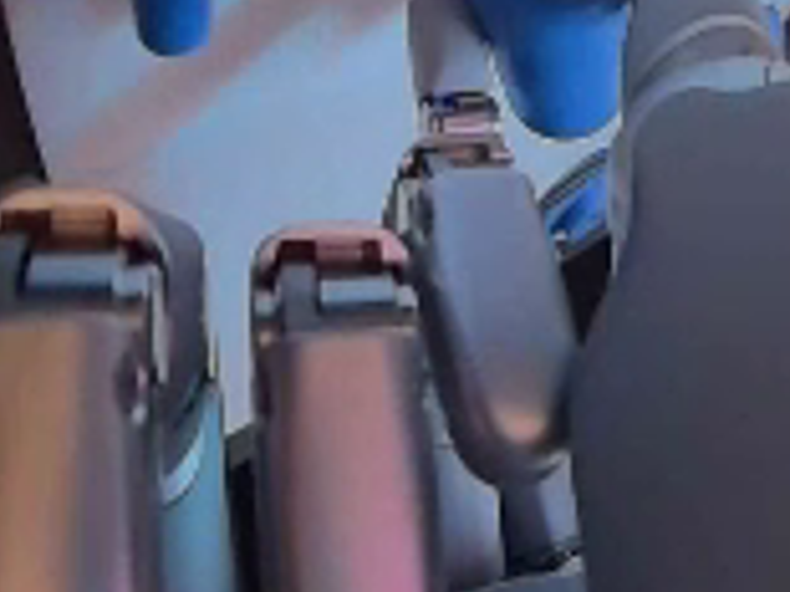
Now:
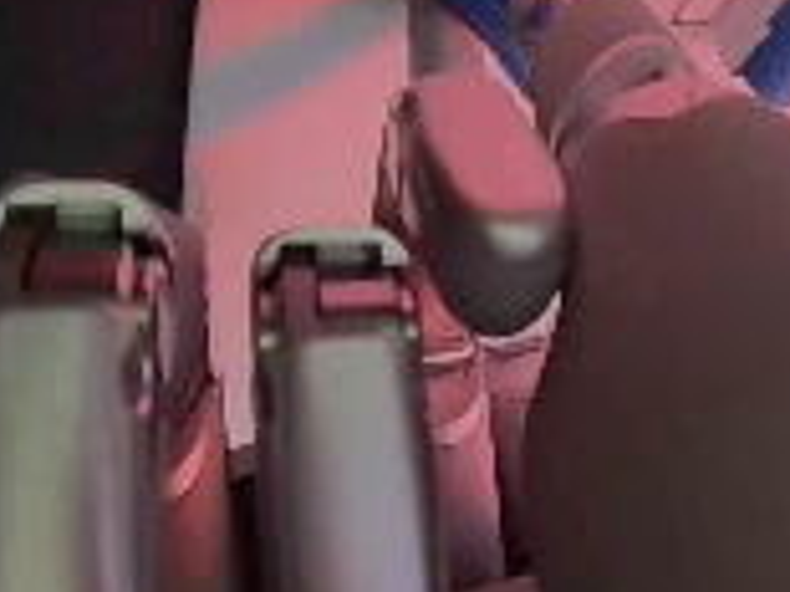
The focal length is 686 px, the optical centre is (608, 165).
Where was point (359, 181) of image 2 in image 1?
[245, 166]
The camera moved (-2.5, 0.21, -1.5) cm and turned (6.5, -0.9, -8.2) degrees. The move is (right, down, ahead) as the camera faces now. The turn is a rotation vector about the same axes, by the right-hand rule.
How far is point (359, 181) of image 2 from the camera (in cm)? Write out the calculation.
In image 1: (245, 166)
Lens distortion: too large to triangulate
Depth ≈ 18.5 cm
